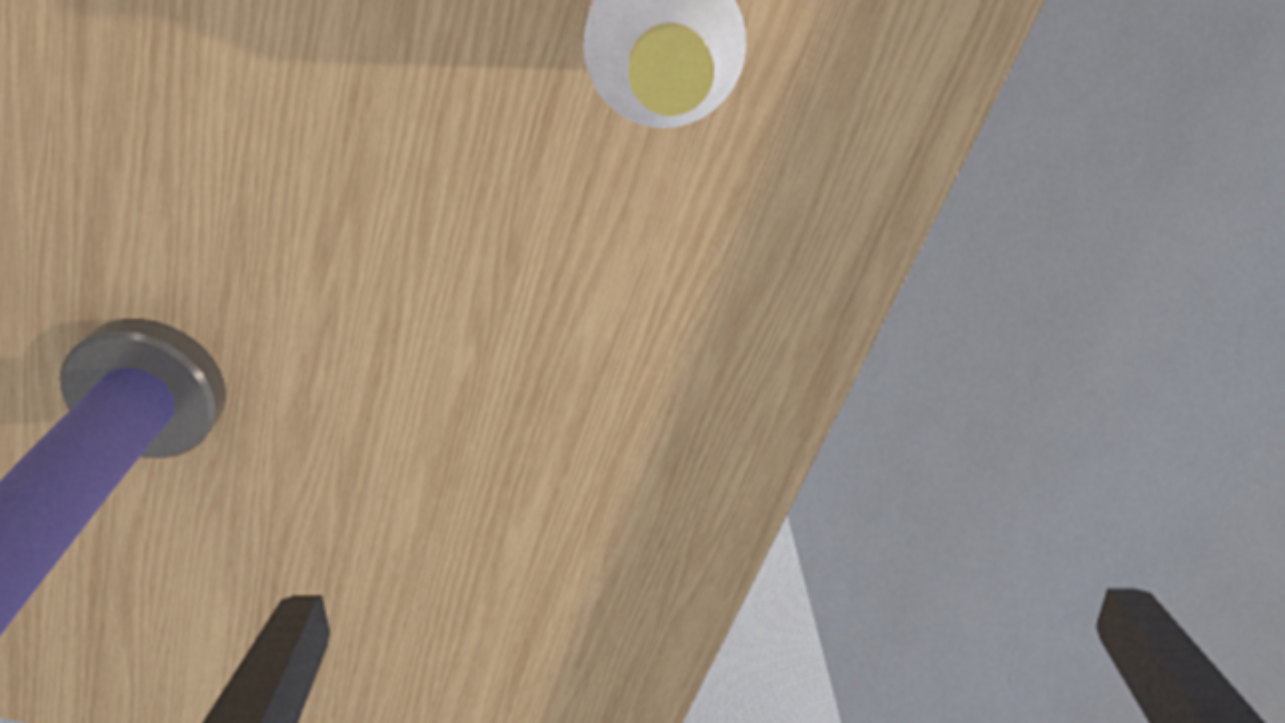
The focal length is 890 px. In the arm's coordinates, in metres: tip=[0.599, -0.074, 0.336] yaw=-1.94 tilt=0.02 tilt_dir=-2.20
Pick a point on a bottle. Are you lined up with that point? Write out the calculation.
Bottle: pixel (669, 47)
Spot straight below the gripper: (651, 119)
Offset right in the image ≈ 0.005 m
Offset up in the image ≈ 0.035 m
Image right, in the arm's axes = (cos(yaw), sin(yaw)) = (cos(-1.94), sin(-1.94)) = (-0.361, -0.933)
Image up, in the arm's axes = (-sin(yaw), cos(yaw)) = (0.933, -0.361)
Move = offset right × image right + offset up × image up = 0.005 × (-0.361, -0.933) + 0.035 × (0.933, -0.361) = (0.031, -0.017) m
Goal = tip + move = (0.599, -0.074) + (0.031, -0.017) = (0.630, -0.091) m
Length of the move = √(0.031² + (-0.017)²) = 0.035 m
Lined up (within 0.02 m)? 0.035 ≥ 0.02, so no
